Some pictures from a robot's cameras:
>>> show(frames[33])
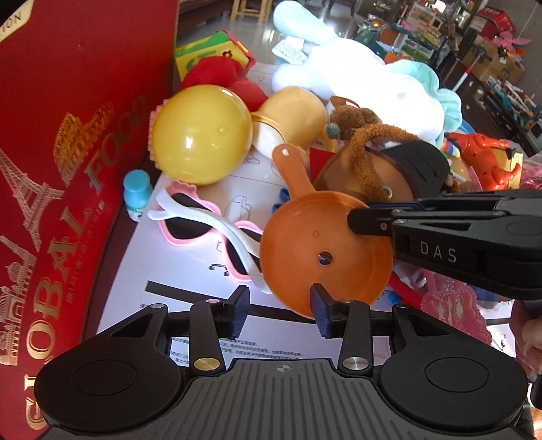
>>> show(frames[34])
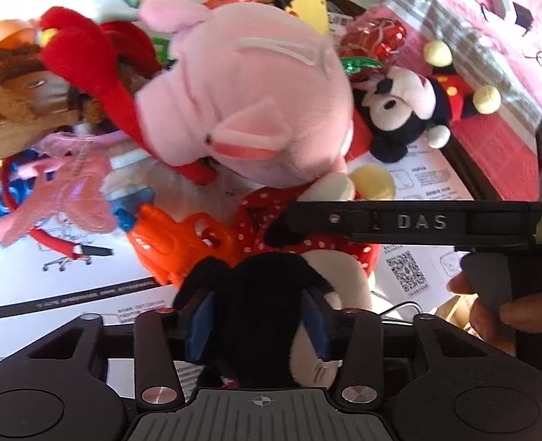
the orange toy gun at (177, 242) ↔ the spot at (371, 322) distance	143 mm.
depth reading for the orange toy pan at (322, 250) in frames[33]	178 mm.
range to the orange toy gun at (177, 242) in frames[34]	204 mm.
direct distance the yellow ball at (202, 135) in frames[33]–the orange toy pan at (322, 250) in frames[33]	131 mm.
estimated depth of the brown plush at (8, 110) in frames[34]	148 mm.
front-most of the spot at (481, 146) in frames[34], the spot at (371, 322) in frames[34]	The spot at (371, 322) in frames[34].
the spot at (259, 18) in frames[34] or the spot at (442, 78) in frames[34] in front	The spot at (259, 18) in frames[34].
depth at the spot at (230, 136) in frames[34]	145 mm.
